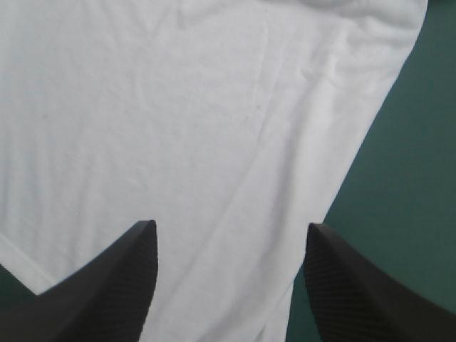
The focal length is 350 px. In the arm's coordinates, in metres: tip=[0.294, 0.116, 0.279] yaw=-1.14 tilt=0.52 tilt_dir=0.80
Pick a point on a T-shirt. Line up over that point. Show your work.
T-shirt: pixel (212, 119)
Spot straight below the gripper: (269, 218)
Error right in the picture ≈ -0.054 m
Error up in the picture ≈ 0.088 m
Picture right, in the arm's axes = (cos(yaw), sin(yaw)) = (cos(-1.14), sin(-1.14)) = (0.418, -0.909)
Picture up, in the arm's axes = (-sin(yaw), cos(yaw)) = (0.909, 0.418)
Move = error right × picture right + error up × picture up = -0.054 × (0.418, -0.909) + 0.088 × (0.909, 0.418) = (0.057, 0.086) m
Target = tip + move = (0.294, 0.116) + (0.057, 0.086) = (0.351, 0.202) m
Distance to move = √(0.057² + 0.086²) = 0.103 m
Lined up already (within 0.02 m)? 0.103 ≥ 0.02, so no
